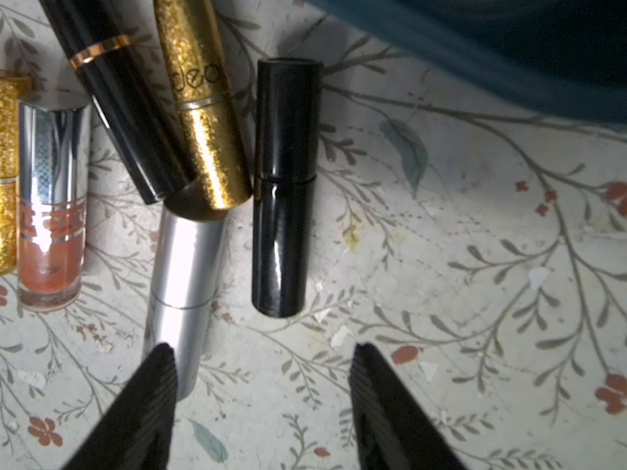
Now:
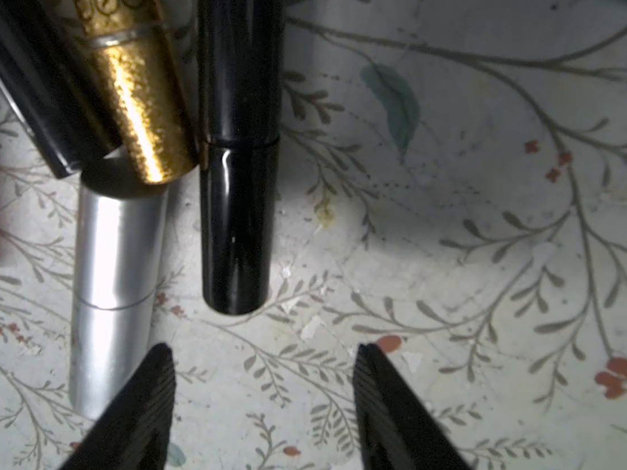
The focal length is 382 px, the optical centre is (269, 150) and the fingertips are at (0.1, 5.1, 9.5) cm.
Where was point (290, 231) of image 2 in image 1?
[323, 252]
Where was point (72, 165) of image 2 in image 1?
[159, 195]
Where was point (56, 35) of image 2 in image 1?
[151, 97]
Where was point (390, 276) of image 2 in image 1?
[407, 293]
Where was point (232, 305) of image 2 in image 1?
[276, 310]
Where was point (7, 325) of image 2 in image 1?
[87, 325]
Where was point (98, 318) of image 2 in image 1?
[171, 316]
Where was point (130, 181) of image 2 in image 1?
[202, 207]
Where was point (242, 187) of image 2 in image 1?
[286, 215]
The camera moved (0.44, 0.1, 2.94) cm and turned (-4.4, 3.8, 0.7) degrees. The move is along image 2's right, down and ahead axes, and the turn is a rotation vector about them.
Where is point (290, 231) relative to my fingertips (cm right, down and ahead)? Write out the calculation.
In image 1: (323, 252)
Lens distortion: small, but non-square pixels can throw off triangulation
Depth by eye ≈ 11.7 cm
Right of the camera ≈ 0.7 cm
Down from the camera ≈ 2.3 cm
Offset = (right, down, depth) - fingertips = (0.7, 2.3, 11.7) - (0.1, 5.1, 9.5) = (0.6, -2.8, 2.2) cm
Between the fingers? no
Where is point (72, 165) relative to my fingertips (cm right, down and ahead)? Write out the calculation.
In image 1: (159, 195)
Lens distortion: small
Corrected for the turn = (159, 195) rotated by (4.4, -3.8, -0.7) degrees = (132, 168)
Disparity in x = 132 - 72 = 60 px
Pixels from centre = 132 - 269 = -137 px
Depth = (focal length · move right - pixels from centre · move ahead) / disparity = (382 · 0.44 - (-137) · 2.94) / 60 = (168.08 - (-402.78)) / 60 = 570.86 / 60 = 9.5 cm
Right of the camera = (x - centre x) · depth / focal length = (72 - 269) · 9.5 / 382 = -4.9 cm
Down from the camera = (y - centre y) · depth / focal length = (165 - 150) · 9.5 / 382 = 0.4 cm
Offset = (right, down, depth) - fingertips = (-4.9, 0.4, 9.5) - (0.1, 5.1, 9.5) = (-5.0, -4.7, 0.0) cm
Between the fingers? no
